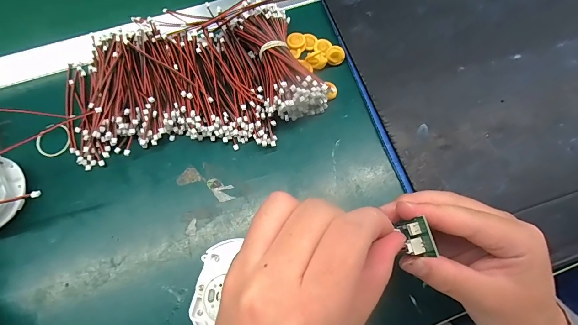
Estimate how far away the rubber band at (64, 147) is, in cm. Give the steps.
Edge pixels: (35, 141), (70, 141)
Physical span ≈ 3.4 cm
Span in pixels = 70 − 35 = 35 px
Focal length ≈ 310 px
Depth = focal length × physical span ÷ span in pixels = 310 × 3.4 ÷ 35 = 30.1 cm
